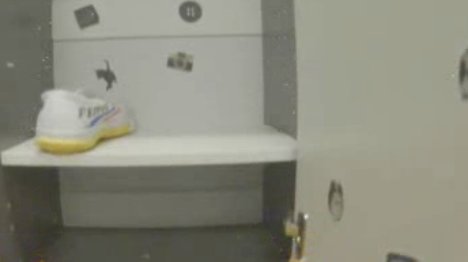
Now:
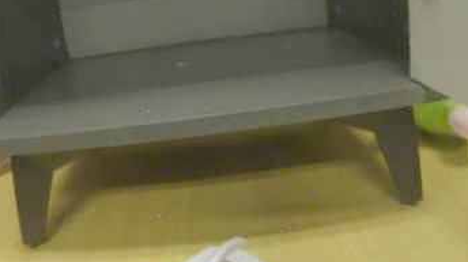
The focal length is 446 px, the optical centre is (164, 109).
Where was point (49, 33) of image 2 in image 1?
[53, 212]
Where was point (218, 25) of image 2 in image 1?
[177, 215]
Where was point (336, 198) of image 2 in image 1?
out of view
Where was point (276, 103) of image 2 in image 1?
out of view
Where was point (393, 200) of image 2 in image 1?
out of view
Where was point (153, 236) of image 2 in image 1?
out of view
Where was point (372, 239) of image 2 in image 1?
out of view
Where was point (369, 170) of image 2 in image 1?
out of view
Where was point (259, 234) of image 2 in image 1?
out of view
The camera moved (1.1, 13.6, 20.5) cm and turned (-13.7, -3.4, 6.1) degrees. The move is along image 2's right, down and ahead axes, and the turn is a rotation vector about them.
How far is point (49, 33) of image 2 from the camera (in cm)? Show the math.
In image 1: (53, 212)
Lens distortion: too large to triangulate
Estimated depth ≈ 48.9 cm
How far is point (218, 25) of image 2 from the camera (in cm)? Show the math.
In image 1: (177, 215)
Lens distortion: too large to triangulate
Estimated depth ≈ 52.4 cm
